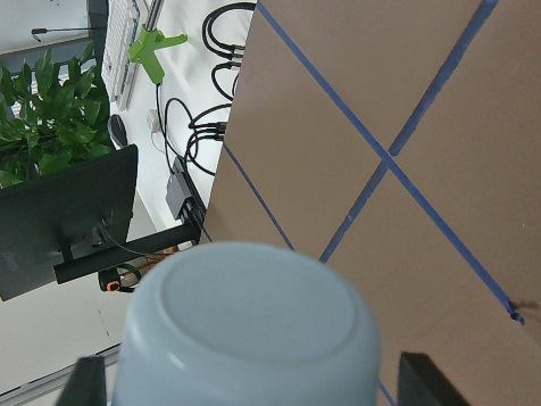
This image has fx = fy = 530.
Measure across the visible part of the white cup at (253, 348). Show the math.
True size ~ 6.2 cm
Endpoints: (122, 348), (379, 348)
Apparent size = 379 - 122 = 257 px
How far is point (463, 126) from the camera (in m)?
0.39
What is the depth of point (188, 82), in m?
1.02
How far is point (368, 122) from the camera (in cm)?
48.3
